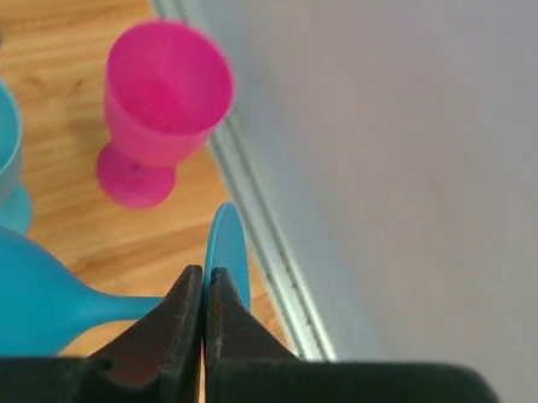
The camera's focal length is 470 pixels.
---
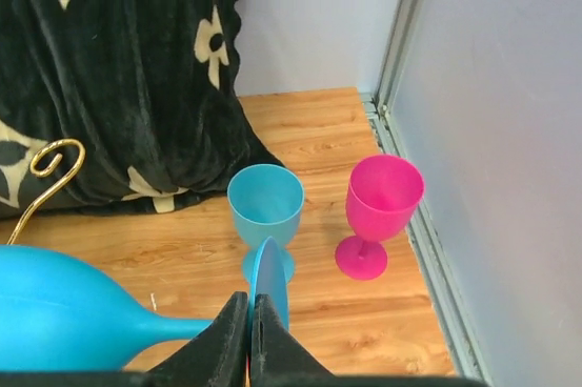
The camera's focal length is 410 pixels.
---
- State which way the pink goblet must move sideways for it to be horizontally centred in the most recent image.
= left
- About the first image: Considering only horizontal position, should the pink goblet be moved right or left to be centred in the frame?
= right
